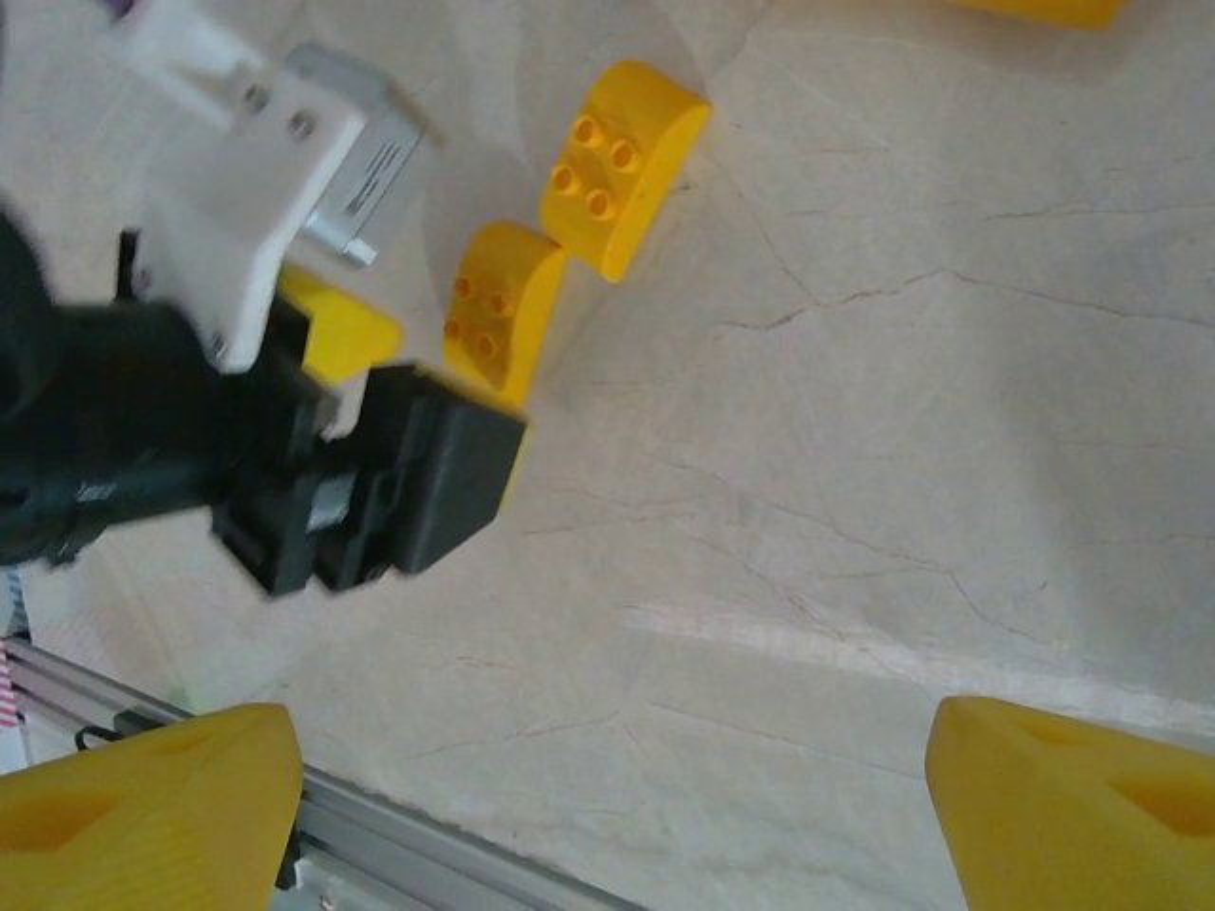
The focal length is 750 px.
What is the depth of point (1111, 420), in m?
0.19
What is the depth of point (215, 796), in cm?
7.5
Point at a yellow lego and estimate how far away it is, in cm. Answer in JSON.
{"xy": [638, 124], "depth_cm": 22.4}
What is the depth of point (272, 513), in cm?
18.9
